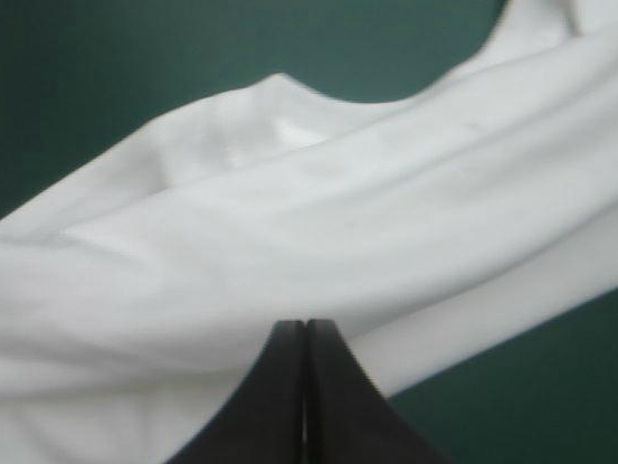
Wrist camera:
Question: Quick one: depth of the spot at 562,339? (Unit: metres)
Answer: 0.244 m

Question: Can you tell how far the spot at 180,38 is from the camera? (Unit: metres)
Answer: 0.236 m

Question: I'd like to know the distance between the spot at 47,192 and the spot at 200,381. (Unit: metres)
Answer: 0.103 m

